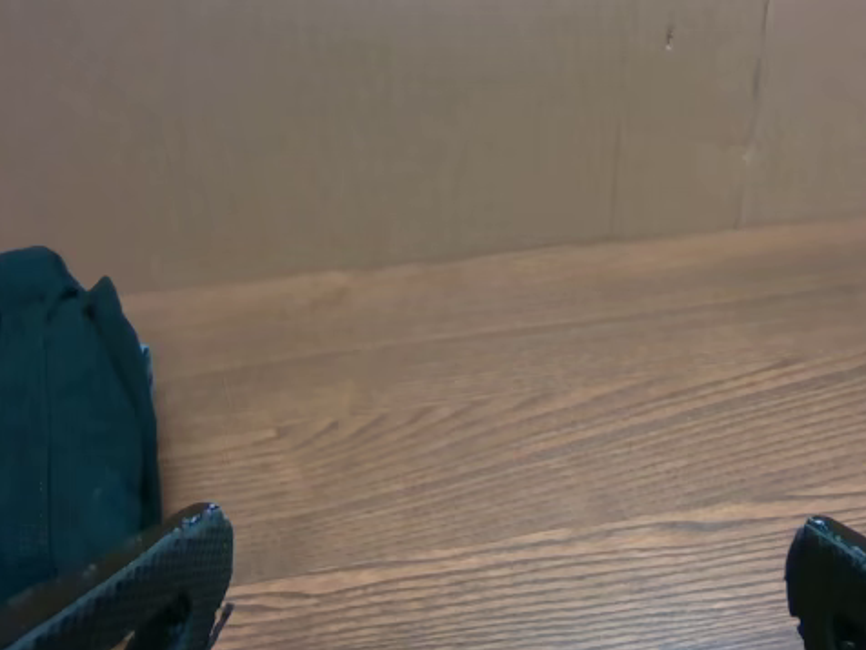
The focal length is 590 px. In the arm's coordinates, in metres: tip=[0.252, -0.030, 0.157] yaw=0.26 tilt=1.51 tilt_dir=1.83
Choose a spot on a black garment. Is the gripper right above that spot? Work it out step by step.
Black garment: pixel (46, 488)
Where the gripper would land: below the image
Gap right in the image ~ -0.202 m
Gap up in the image ~ 0.116 m
Image right, in the arm's axes = (cos(yaw), sin(yaw)) = (cos(0.26), sin(0.26)) = (0.966, 0.257)
Image up, in the arm's axes = (-sin(yaw), cos(yaw)) = (-0.257, 0.966)
Move = gap right * image right + gap up * image up = -0.202 * (0.966, 0.257) + 0.116 * (-0.257, 0.966) = (-0.225, 0.060) m
New position = tip + move = (0.252, -0.030) + (-0.225, 0.060) = (0.027, 0.030) m
Distance to move = sqrt((-0.225)**2 + 0.060**2) = 0.233 m
Lined up (within 0.02 m)? 0.233 >= 0.02, so no
